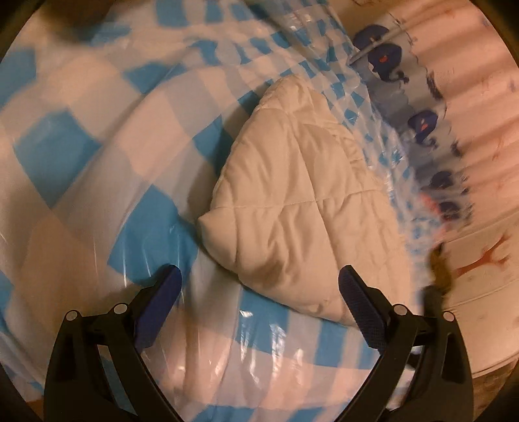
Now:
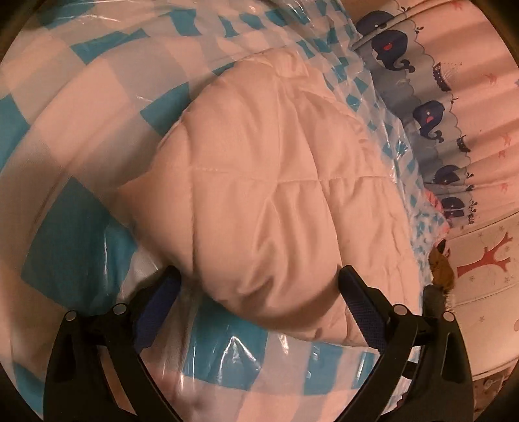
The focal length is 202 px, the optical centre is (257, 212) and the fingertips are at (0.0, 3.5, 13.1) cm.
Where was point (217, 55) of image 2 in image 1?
[238, 86]
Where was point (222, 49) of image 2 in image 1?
[240, 79]
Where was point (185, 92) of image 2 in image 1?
[220, 124]
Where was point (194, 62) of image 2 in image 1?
[222, 93]
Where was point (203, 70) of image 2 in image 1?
[230, 100]
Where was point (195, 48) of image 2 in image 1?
[221, 79]
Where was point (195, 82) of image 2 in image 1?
[225, 115]
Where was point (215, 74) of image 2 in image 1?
[240, 104]
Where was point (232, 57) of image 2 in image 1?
[249, 85]
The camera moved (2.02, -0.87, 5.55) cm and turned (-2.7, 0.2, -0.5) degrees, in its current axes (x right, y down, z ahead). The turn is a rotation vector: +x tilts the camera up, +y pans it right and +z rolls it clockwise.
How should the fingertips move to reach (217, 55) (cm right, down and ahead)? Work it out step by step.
Same point in image 1: (238, 86)
Lens distortion: too large to triangulate
Depth by eye ≈ 17.5 cm
Right of the camera ≈ -4.6 cm
Down from the camera ≈ -18.0 cm
From the fingertips = (right, down, depth) - fingertips = (-4.6, -18.0, 17.5) - (0.0, 3.5, 13.1) = (-4.6, -21.5, 4.4) cm
Between the fingers? no
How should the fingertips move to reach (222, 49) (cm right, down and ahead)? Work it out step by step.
Same point in image 1: (240, 79)
Lens distortion: too large to triangulate
Depth by eye ≈ 18.4 cm
Right of the camera ≈ -4.3 cm
Down from the camera ≈ -20.0 cm
From the fingertips = (right, down, depth) - fingertips = (-4.3, -20.0, 18.4) - (0.0, 3.5, 13.1) = (-4.3, -23.5, 5.3) cm
Between the fingers? no
